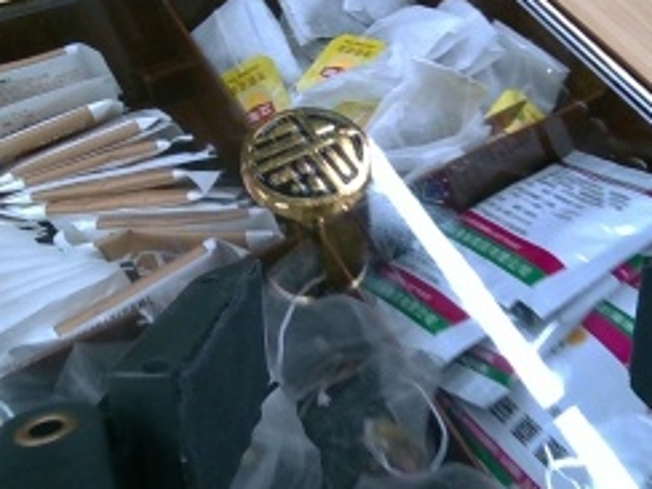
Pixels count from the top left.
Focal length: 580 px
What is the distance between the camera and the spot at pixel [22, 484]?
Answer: ~5.8 cm
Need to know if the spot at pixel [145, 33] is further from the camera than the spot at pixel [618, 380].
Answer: yes
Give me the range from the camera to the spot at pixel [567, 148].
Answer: ~21.8 cm
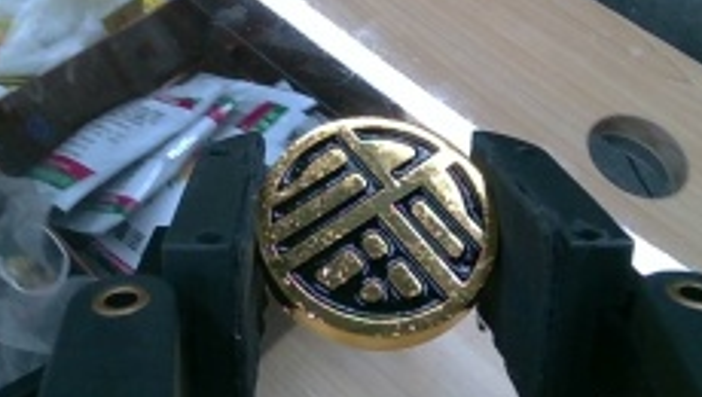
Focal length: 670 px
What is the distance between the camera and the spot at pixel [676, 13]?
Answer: ~136.3 cm
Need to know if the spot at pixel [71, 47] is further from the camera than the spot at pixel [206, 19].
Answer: no
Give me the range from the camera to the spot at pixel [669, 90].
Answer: ~36.1 cm
